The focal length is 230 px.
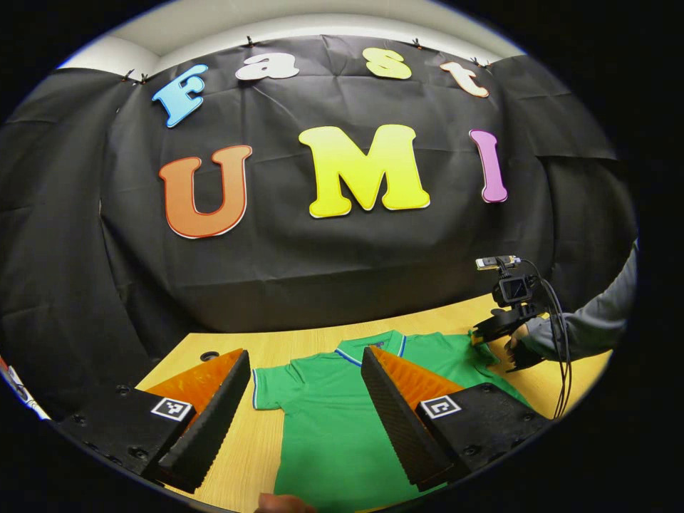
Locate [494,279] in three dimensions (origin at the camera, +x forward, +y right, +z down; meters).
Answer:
(0.696, 0.563, 0.090)

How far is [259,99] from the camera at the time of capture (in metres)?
0.532

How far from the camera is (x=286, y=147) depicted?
55.9 cm

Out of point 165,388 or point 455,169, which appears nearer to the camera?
point 165,388

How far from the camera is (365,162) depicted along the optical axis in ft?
1.923

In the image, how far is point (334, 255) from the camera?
59.2 centimetres

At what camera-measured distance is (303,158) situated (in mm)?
567

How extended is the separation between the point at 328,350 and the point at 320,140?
2.060 feet

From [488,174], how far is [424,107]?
33.3 centimetres

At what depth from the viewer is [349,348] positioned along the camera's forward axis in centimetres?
47.9

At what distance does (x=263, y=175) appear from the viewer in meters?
0.556

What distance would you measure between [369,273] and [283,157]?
0.434 m

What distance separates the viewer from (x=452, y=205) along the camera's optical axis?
2.017 feet

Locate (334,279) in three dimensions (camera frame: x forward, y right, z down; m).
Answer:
(0.600, -0.019, 0.069)

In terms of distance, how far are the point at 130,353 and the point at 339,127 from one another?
3.552 feet

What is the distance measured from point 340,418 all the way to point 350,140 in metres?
0.730

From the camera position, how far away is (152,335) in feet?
1.754

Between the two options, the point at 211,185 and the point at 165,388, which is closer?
the point at 165,388

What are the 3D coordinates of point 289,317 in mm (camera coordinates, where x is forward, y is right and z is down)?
(604, -143, 194)

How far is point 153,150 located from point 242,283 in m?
0.616

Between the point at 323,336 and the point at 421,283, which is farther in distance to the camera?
the point at 421,283
